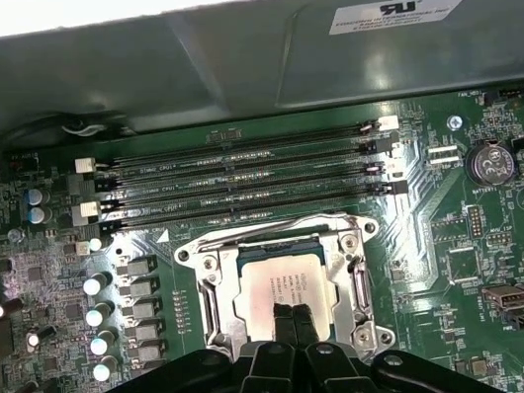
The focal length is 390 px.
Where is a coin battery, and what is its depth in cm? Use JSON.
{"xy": [492, 162], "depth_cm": 19.5}
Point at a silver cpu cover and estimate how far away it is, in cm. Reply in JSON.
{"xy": [208, 279], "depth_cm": 19.2}
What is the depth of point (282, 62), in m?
0.122
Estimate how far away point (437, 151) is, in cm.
20.1
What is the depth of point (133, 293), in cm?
18.7
